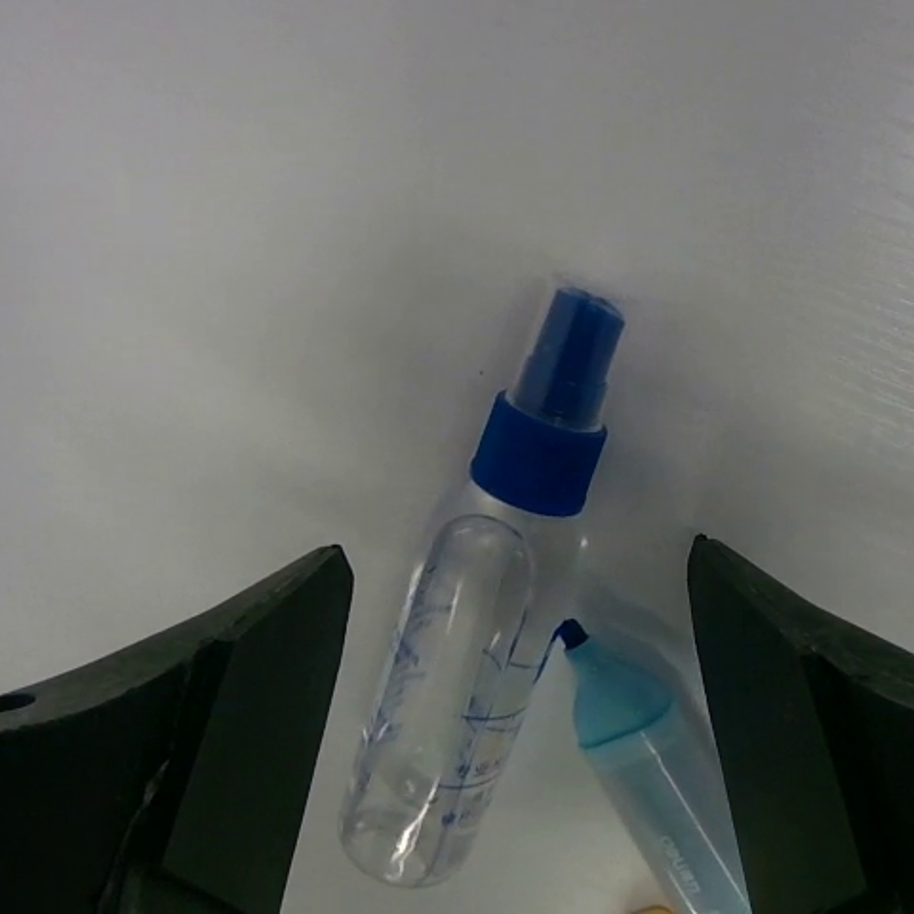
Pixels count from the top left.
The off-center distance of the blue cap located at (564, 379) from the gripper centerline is 9 millimeters to the right.
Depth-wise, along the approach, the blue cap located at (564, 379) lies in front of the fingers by 19 millimeters.
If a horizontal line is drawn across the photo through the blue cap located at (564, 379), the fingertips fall below it.
